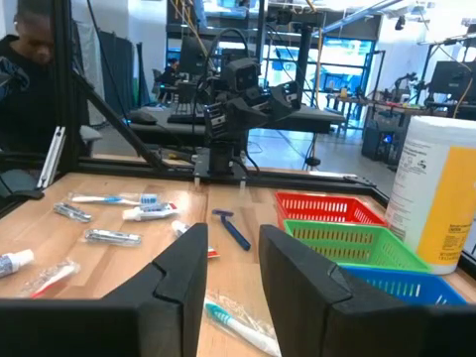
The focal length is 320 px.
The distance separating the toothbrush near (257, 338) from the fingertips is 244 mm.
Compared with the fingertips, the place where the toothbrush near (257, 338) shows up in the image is lower.
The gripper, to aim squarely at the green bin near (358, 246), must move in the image down.
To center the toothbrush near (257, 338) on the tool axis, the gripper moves 35 mm to the right and 196 mm down.
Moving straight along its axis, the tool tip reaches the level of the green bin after 307 mm.
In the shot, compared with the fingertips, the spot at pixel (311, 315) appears lower.
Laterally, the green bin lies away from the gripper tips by 205 mm to the right.
